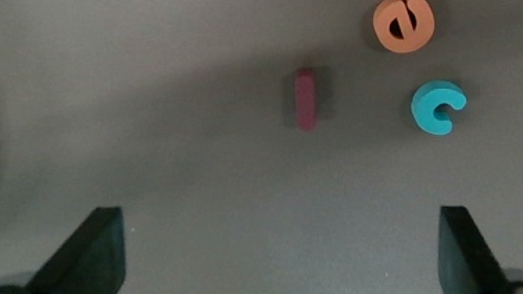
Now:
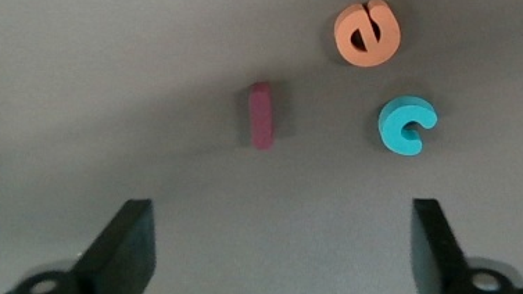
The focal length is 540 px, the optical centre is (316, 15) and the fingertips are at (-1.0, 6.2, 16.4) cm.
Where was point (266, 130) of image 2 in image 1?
[310, 113]
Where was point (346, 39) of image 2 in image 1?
[385, 28]
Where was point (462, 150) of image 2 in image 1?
[488, 130]
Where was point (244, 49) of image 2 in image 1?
[288, 36]
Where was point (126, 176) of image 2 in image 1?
[176, 155]
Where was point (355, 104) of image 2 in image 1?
[392, 88]
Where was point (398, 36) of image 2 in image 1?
[432, 25]
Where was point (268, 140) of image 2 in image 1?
[311, 122]
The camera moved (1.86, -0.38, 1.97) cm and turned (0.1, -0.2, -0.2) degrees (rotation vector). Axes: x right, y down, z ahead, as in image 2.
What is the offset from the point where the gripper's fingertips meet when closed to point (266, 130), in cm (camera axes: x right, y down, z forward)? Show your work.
In image 1: (310, 113)
Lens distortion: small
Corrected for the turn = (310, 113) rotated by (-0.1, 0.2, 0.2) degrees = (312, 114)
Shift in x = 312 - 266 = 46 px
Pixels from centre = 312 - 316 = -4 px
Depth = (focal length * move right - pixels from centre * move ahead) / shift = (540 * 1.86 - (-4) * 1.97) / 46 = (1004.4 - (-7.88)) / 46 = 1012.28 / 46 = 22.0 cm
Right of the camera = (x - centre x) * depth / focal length = (266 - 316) * 22.0 / 540 = -2.0 cm
Down from the camera = (y - centre y) * depth / focal length = (130 - 15) * 22.0 / 540 = 4.7 cm
From the fingertips = (right, down, depth) - fingertips = (-2.0, 4.7, 22.0) - (-1.0, 6.2, 16.4) = (-1.0, -1.5, 5.6) cm
Between the fingers? no
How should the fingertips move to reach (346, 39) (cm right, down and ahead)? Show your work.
In image 1: (385, 28)
Lens distortion: small
Corrected for the turn = (385, 28) rotated by (-0.1, 0.2, 0.2) degrees = (387, 29)
Shift in x = 387 - 346 = 41 px
Pixels from centre = 387 - 316 = 71 px
Depth = (focal length * move right - pixels from centre * move ahead) / shift = (540 * 1.86 - 71 * 1.97) / 41 = (1004.4 - 139.87) / 41 = 864.53 / 41 = 21.1 cm
Right of the camera = (x - centre x) * depth / focal length = (346 - 316) * 21.1 / 540 = 1.2 cm
Down from the camera = (y - centre y) * depth / focal length = (39 - 15) * 21.1 / 540 = 0.9 cm
From the fingertips = (right, down, depth) - fingertips = (1.2, 0.9, 21.1) - (-1.0, 6.2, 16.4) = (2.2, -5.3, 4.7) cm
Between the fingers? no
